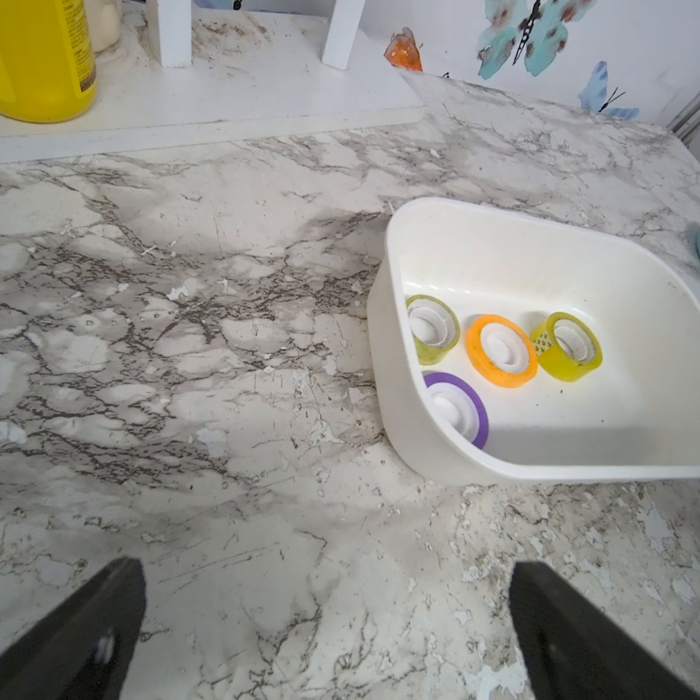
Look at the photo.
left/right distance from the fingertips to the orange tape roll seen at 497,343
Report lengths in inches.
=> 4.8 inches right
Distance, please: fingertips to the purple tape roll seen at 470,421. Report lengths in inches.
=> 6.9 inches
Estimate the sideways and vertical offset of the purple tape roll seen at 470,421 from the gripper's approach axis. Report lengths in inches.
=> 3.5 inches right, 2.2 inches down
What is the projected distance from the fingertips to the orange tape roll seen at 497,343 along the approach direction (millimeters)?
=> 193 millimeters
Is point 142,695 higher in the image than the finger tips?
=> no
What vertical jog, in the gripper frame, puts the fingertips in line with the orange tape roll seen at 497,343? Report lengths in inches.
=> 1.2 inches down
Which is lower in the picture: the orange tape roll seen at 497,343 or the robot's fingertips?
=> the robot's fingertips
